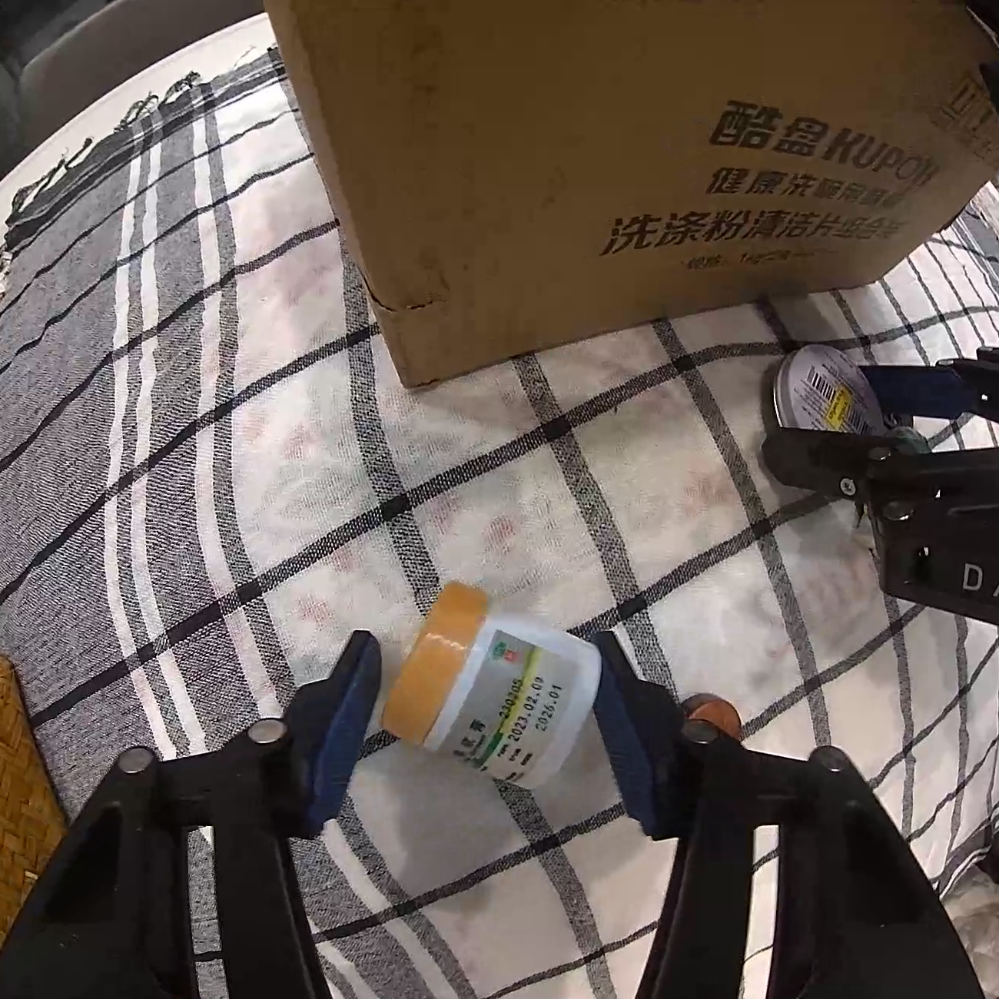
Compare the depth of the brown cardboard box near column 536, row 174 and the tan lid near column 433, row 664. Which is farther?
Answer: tan lid
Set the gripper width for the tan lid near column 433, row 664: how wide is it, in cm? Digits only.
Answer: 1.1
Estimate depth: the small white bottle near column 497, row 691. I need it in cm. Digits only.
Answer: 9.0
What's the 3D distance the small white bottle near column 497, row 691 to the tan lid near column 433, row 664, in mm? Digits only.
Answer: 14
